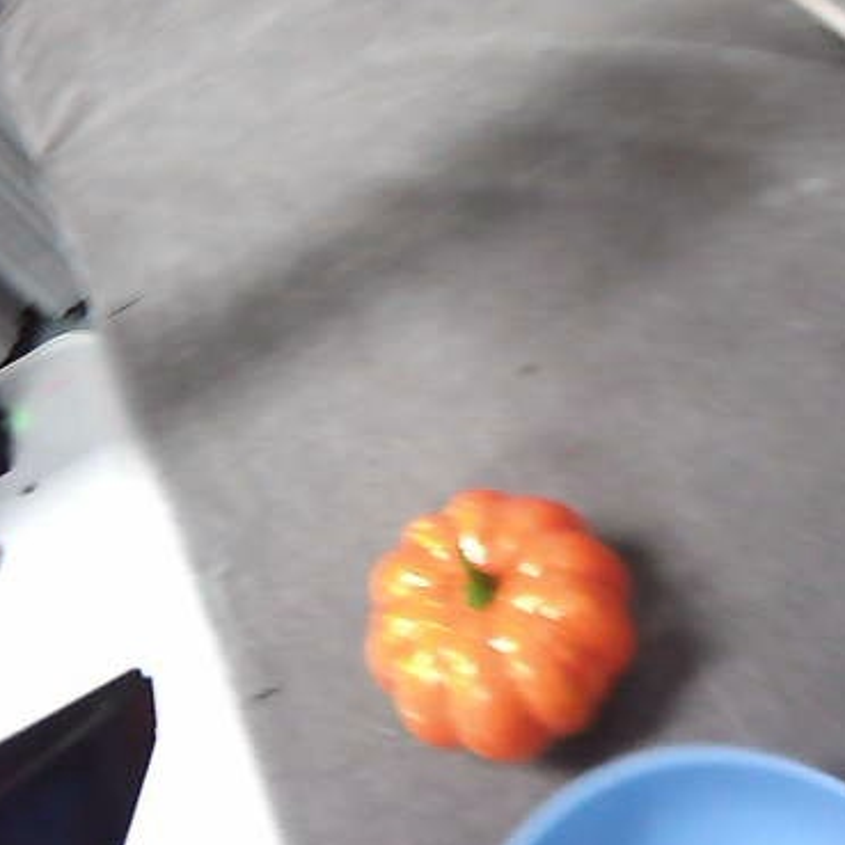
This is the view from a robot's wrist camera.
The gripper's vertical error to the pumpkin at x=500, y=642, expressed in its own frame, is 9 cm down.
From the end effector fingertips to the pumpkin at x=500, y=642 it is 18 cm.
